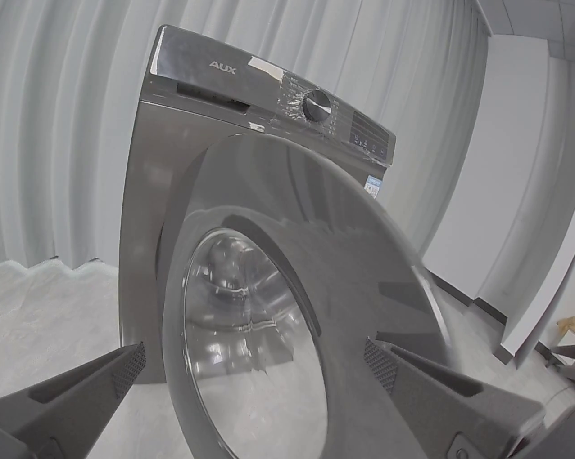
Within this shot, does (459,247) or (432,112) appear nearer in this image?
(432,112)

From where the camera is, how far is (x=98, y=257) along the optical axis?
2.697 feet

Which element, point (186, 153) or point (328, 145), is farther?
point (328, 145)

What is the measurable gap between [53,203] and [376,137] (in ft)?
3.766

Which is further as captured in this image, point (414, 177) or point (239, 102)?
point (414, 177)

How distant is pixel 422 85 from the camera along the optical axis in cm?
140.4

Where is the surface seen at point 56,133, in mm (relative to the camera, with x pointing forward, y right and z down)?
(550, -811, -356)

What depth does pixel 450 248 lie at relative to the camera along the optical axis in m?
2.334

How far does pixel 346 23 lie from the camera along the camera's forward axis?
3.039 feet

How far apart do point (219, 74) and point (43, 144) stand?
31.61 inches

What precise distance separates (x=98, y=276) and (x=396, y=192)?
193.0 cm

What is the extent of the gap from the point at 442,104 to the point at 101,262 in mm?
2553

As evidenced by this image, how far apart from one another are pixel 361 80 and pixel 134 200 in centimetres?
126.9

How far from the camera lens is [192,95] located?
0.310 meters

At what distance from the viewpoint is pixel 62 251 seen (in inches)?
28.22

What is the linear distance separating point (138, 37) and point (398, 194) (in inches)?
71.78

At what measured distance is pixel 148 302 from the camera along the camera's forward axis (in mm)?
417

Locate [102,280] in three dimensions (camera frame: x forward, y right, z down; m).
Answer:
(0.803, -0.789, 0.228)

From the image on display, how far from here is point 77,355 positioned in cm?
48.6

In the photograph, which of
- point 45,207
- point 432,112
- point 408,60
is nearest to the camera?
point 45,207

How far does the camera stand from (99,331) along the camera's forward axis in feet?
1.965

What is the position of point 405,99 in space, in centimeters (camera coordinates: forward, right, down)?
(135.8, 79.6, -83.9)

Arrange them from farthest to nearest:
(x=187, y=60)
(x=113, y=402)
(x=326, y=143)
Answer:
(x=326, y=143), (x=187, y=60), (x=113, y=402)
